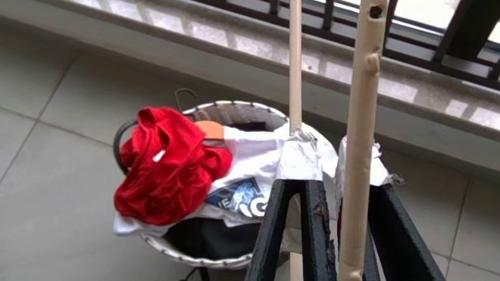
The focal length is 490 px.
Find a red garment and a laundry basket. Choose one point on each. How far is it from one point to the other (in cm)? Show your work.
Red garment: pixel (160, 194), depth ≈ 88.7 cm
Laundry basket: pixel (232, 112), depth ≈ 105.8 cm
Offset in the image plane ≈ 19.9 cm
Depth offset = 105.8 - 88.7 = 17.1 cm
Straight-line distance = √(offset in the image plane² + depth offset²) = √(19.9² + 17.1²) = 26.2 cm
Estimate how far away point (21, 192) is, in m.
1.330
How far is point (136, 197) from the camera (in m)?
0.904
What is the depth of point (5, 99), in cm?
143.1
